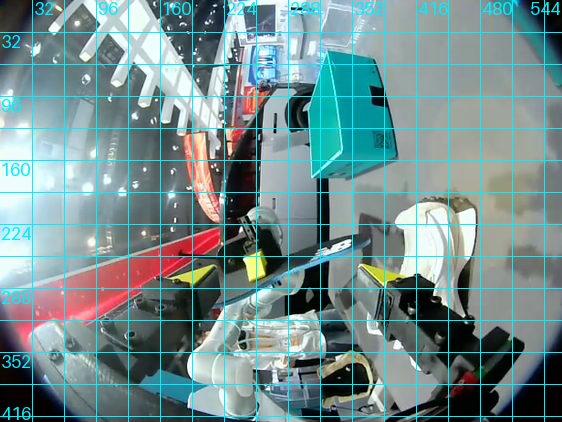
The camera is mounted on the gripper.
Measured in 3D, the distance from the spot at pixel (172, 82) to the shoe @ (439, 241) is 7.67 m.
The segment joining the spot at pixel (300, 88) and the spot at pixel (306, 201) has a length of 1.84 m.
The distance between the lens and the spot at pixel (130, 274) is 4.03 m.
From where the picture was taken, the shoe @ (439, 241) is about 0.17 m away.
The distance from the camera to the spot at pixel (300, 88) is 2.67 m.
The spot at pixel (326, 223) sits 2.77 m from the camera.
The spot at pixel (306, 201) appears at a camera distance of 2.73 m.
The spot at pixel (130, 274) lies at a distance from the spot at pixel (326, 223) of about 5.30 m.
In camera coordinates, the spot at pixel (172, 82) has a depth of 4.91 m.
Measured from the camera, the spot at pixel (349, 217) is 0.71 m away.
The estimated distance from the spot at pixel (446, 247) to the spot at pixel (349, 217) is 0.55 m.
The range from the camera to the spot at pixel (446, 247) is 0.17 m.
